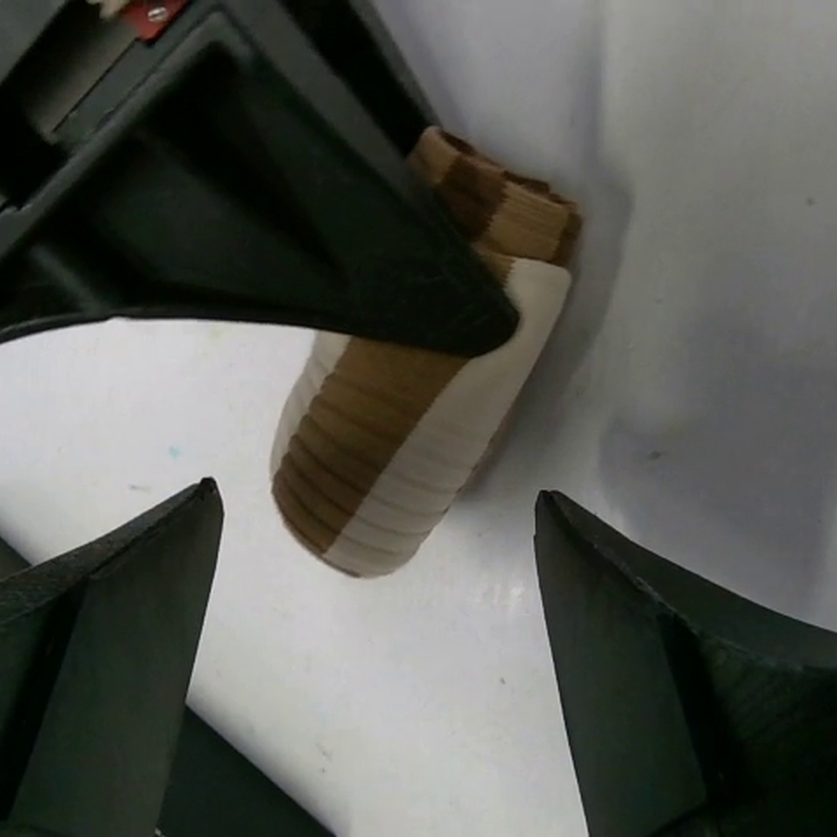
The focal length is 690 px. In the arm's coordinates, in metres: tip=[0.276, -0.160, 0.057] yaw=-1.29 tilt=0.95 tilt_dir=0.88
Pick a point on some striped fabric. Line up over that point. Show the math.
Striped fabric: pixel (389, 426)
Spot straight below the gripper: (376, 504)
Error right in the picture ~ 0.004 m
Error up in the picture ~ 0.018 m
Picture right, in the arm's axes = (cos(yaw), sin(yaw)) = (cos(-1.29), sin(-1.29)) = (0.277, -0.961)
Picture up, in the arm's axes = (-sin(yaw), cos(yaw)) = (0.961, 0.277)
Move = error right * picture right + error up * picture up = 0.004 * (0.277, -0.961) + 0.018 * (0.961, 0.277) = (0.018, 0.001) m
New position = tip + move = (0.276, -0.160) + (0.018, 0.001) = (0.294, -0.159) m
Length of the move = sqrt(0.018**2 + 0.001**2) = 0.018 m
Lined up before the move (within 0.02 m)? 0.018 < 0.02, so yes
